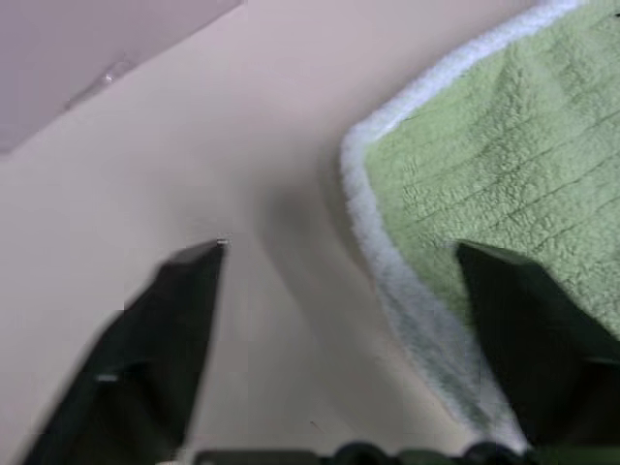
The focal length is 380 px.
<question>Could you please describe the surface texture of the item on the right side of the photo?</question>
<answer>It looks soft and fuzzy, with thin parallel lines running across it.</answer>
<question>I need to know: is the spot at (x=235, y=426) nearer the camera than the white edging @ (x=364, y=209) is?</question>
<answer>Yes.</answer>
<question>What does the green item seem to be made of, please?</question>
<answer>Soft fabric, possibly microfiber or terry cloth.</answer>
<question>which one is more distant the spot at (x=413, y=205) or the spot at (x=573, y=422)</question>
<answer>The spot at (x=413, y=205).</answer>
<question>Is distance camera to the spot at (x=501, y=401) smaller than 6 centimeters?</question>
<answer>No.</answer>
<question>How far is the spot at (x=208, y=198) from me, looking through this camera in centimetres?</question>
<answer>Around 14.6 centimeters.</answer>
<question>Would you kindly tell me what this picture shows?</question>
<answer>A green cloth with a white border lies on a pale, plain surface, with the dark, blurry fingers of a gripper in the foreground.</answer>
